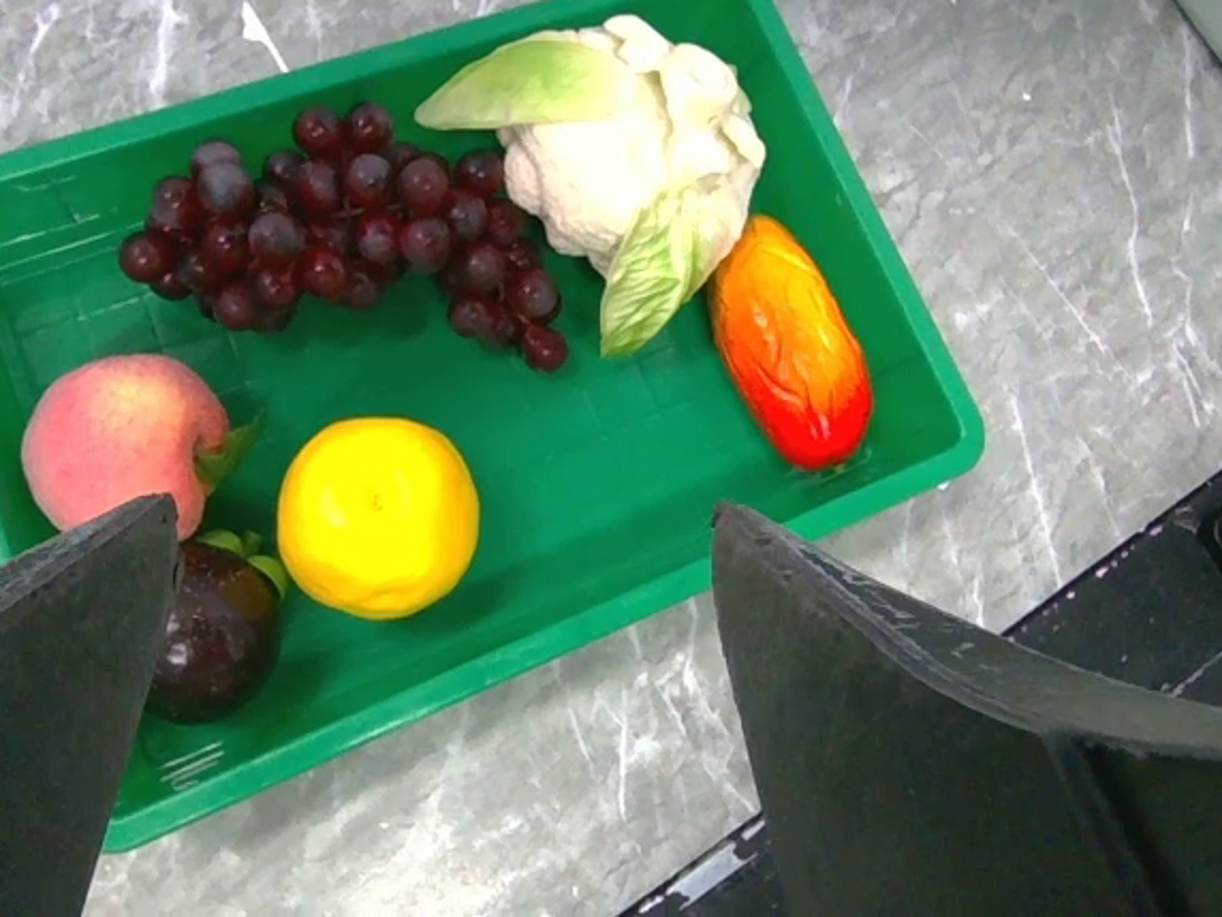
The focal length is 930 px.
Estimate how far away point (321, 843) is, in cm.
36.2
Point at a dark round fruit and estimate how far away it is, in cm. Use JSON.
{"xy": [144, 255], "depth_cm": 35.4}
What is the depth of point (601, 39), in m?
0.375
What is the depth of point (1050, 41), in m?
0.496
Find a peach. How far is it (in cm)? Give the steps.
Pixel: (131, 420)
Endpoints: (25, 436), (223, 450)
Apparent size = sqrt((223 - 25)^2 + (450 - 436)^2) = 198 px
Physical size ≈ 6.7 cm
Depth = focal length * physical size / apparent size = 930 * 6.7 / 198 = 31.5 cm
